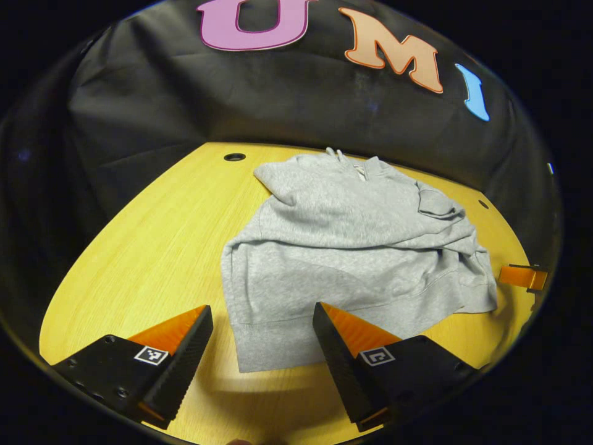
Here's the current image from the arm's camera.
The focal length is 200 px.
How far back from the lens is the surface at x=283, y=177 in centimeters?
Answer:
roughly 29.4 cm
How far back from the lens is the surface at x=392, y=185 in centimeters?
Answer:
roughly 35.7 cm
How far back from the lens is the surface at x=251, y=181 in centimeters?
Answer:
roughly 34.7 cm
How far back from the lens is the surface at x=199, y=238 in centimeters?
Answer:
roughly 22.3 cm
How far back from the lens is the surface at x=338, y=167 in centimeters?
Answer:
roughly 38.9 cm
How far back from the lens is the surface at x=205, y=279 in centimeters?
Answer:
roughly 17.9 cm
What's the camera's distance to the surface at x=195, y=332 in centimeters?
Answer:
roughly 9.0 cm
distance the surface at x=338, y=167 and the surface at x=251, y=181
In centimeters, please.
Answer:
roughly 18.0 cm
